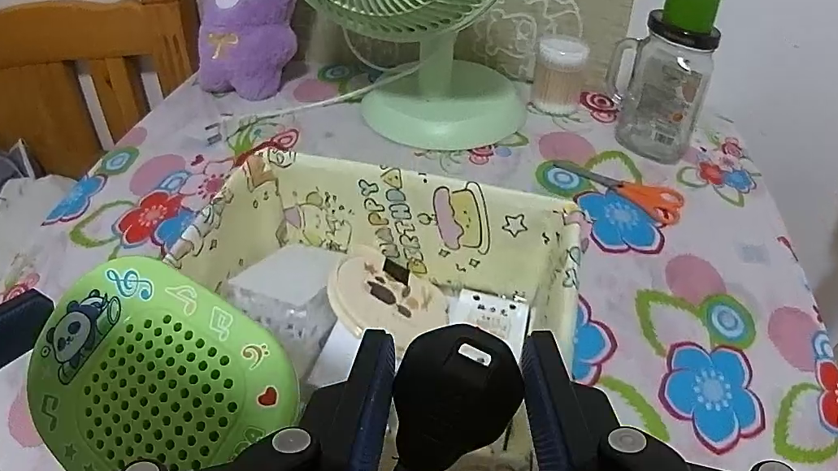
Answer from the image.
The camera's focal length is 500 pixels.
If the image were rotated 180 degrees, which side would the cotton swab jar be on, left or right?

left

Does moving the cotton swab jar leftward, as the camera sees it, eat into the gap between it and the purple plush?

yes

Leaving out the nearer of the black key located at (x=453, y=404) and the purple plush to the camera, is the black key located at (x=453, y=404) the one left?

no

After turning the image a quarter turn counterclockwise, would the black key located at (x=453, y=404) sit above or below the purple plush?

above

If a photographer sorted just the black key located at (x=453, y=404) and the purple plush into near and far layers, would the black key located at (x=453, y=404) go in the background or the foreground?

the foreground

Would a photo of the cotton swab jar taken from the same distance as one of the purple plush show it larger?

no

